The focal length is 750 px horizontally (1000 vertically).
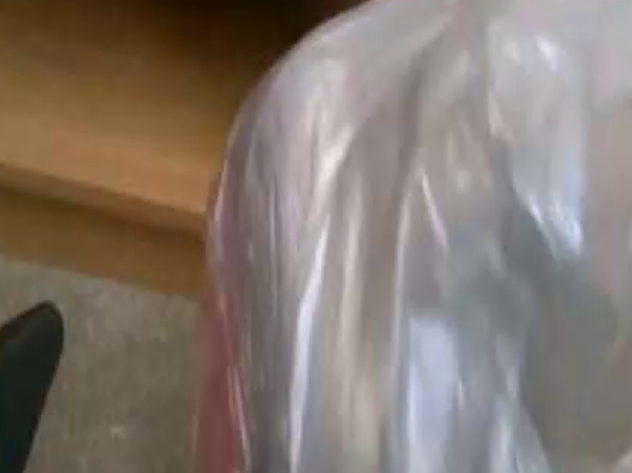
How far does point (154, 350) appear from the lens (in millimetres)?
484

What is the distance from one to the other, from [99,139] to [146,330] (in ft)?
0.321

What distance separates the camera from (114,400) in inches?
17.96

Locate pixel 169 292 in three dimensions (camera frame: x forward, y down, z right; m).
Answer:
(0.510, 0.030, -0.100)

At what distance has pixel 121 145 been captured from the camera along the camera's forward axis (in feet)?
1.585

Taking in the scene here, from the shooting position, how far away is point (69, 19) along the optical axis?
1.786 feet

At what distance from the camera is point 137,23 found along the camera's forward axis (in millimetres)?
565

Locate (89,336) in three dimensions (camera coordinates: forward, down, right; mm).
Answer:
(474, 49, -145)

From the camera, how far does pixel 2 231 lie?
476 mm

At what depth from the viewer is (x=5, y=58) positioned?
0.498 m

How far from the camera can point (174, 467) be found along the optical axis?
44.5cm
